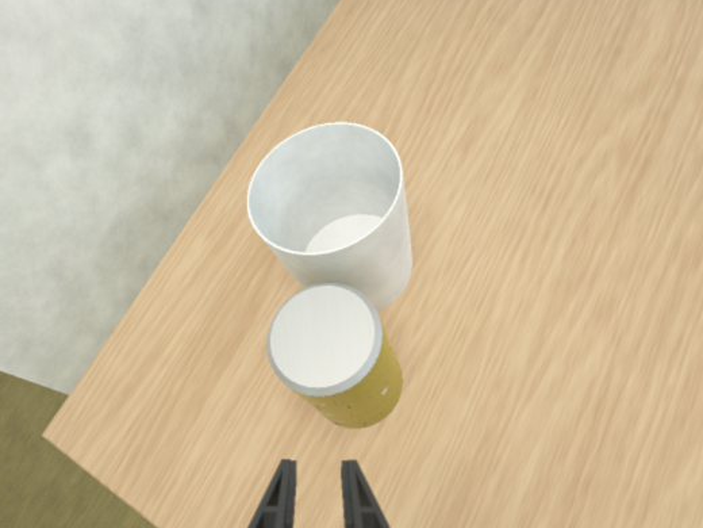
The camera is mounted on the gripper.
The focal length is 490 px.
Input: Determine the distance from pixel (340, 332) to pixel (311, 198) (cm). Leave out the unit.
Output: 16.5
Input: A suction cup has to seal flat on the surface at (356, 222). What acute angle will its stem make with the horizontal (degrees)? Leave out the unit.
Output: 89
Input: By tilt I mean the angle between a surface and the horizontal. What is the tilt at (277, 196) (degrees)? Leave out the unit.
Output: 88
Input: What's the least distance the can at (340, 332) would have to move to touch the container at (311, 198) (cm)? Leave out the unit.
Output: 1.5
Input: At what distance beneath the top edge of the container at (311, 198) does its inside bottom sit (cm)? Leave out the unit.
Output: 11.1
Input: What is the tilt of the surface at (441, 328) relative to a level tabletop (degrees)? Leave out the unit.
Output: 0
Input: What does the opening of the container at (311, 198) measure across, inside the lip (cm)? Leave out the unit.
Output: 10.8
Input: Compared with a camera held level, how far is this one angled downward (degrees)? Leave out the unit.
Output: 59
